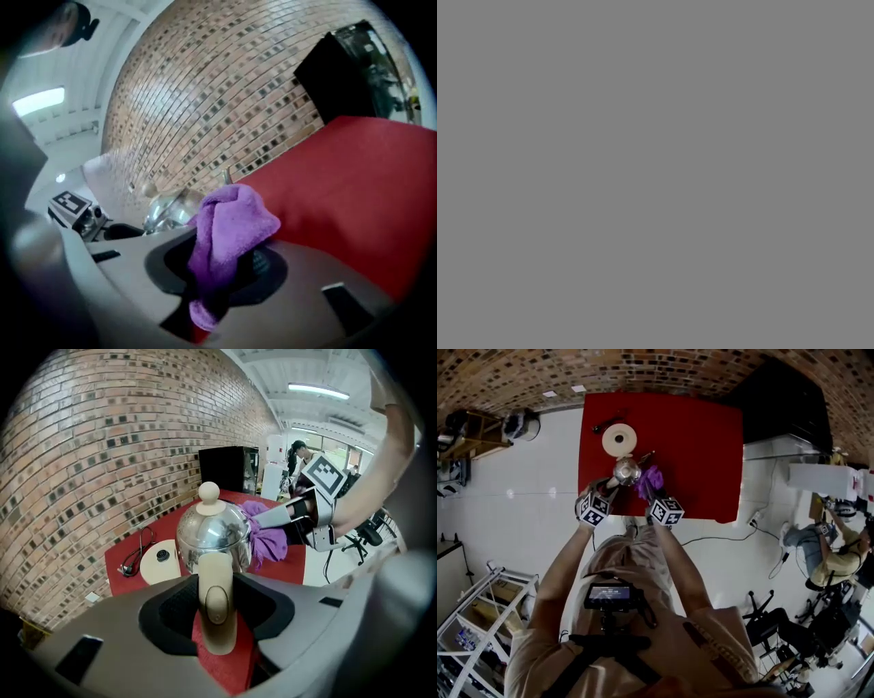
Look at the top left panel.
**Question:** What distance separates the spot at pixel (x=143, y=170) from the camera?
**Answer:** ~108.9 centimetres

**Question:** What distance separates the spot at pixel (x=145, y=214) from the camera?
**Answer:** ~159.7 centimetres

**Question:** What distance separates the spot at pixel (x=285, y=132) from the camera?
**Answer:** ~56.9 centimetres

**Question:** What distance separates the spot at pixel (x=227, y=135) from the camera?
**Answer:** ~68.5 centimetres

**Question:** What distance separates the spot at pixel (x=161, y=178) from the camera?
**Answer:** ~104.5 centimetres

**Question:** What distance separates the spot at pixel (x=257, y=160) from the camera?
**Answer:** ~70.1 centimetres

